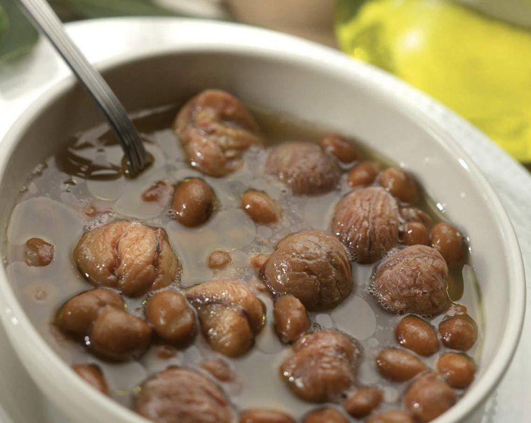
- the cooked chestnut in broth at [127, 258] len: 2.7 cm
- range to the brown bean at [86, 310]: 23.4 cm
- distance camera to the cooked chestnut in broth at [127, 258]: 24.7 cm
